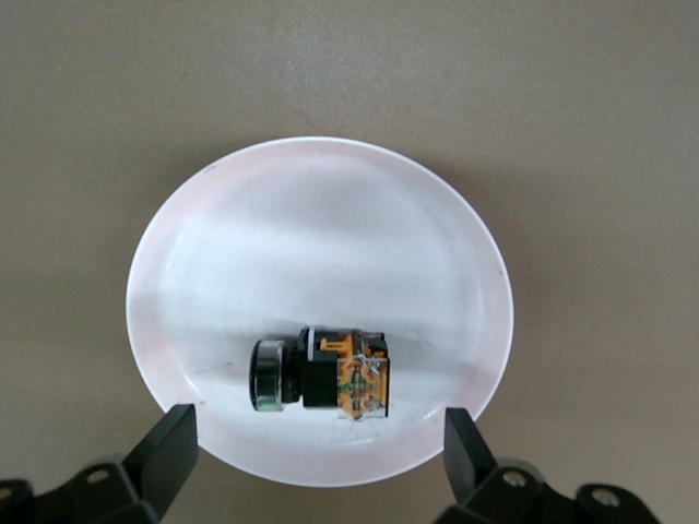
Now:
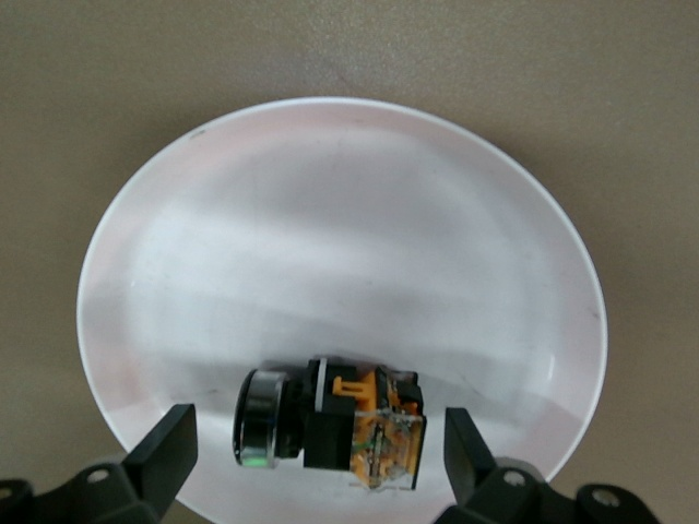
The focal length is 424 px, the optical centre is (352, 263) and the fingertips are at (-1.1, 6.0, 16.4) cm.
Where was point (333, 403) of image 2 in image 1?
[321, 355]
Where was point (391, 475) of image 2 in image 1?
[369, 407]
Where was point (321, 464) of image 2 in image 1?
[316, 404]
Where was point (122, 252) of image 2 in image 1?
[155, 260]
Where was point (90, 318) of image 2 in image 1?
[135, 311]
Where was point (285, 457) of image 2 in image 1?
[289, 402]
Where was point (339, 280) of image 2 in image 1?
[318, 266]
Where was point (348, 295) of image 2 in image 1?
[326, 276]
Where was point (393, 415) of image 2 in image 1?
[365, 359]
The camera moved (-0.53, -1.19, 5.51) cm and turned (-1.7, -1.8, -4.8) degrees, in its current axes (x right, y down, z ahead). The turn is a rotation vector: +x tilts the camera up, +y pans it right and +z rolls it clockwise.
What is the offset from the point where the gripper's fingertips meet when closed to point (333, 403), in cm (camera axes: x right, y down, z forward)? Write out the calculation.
In image 1: (321, 355)
Lens distortion: small
Corrected for the turn = (321, 355) rotated by (1.7, 1.8, 4.8) degrees = (327, 339)
Disparity in y = 339 - 403 = -64 px
Pixels from centre = 339 - 263 = 76 px
Depth = (focal length * move down - pixels from centre * move ahead) / disparity = (424 * (-1.19) - 76 * 5.51) / (-64) = (-504.56 - 418.76) / (-64) = -923.32 / (-64) = 14.4 cm
Right of the camera = (x - centre x) * depth / focal length = (333 - 352) * 14.4 / 424 = -0.6 cm
Down from the camera = (y - centre y) * depth / focal length = (403 - 263) * 14.4 / 424 = 4.8 cm
Offset = (right, down, depth) - fingertips = (-0.6, 4.8, 14.4) - (-1.1, 6.0, 16.4) = (0.5, -1.2, -2.0) cm
Between the fingers? maybe
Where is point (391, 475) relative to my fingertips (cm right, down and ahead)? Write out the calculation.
In image 1: (369, 407)
Lens distortion: small
Corrected for the turn = (369, 407) rotated by (1.7, 1.8, 4.8) degrees = (371, 395)
Disparity in y = 395 - 475 = -80 px
Pixels from centre = 395 - 263 = 132 px
Depth = (focal length * move down - pixels from centre * move ahead) / disparity = (424 * (-1.19) - 132 * 5.51) / (-80) = (-504.56 - 727.32) / (-80) = -1231.88 / (-80) = 15.4 cm
Right of the camera = (x - centre x) * depth / focal length = (391 - 352) * 15.4 / 424 = 1.4 cm
Down from the camera = (y - centre y) * depth / focal length = (475 - 263) * 15.4 / 424 = 7.7 cm
Offset = (right, down, depth) - fingertips = (1.4, 7.7, 15.4) - (-1.1, 6.0, 16.4) = (2.5, 1.7, -1.0) cm
Between the fingers? maybe
